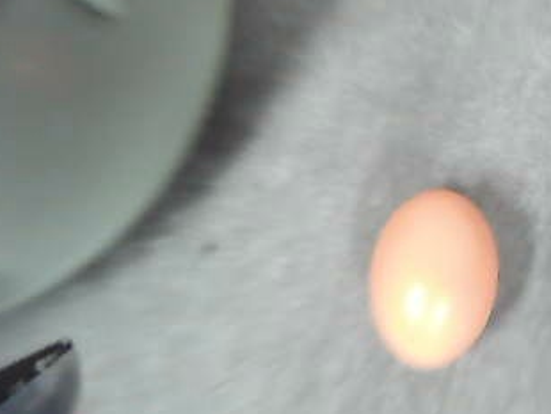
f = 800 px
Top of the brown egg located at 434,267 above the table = 3.6 centimeters
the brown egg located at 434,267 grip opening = 4.2 centimeters
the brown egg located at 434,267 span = 5.9 centimeters
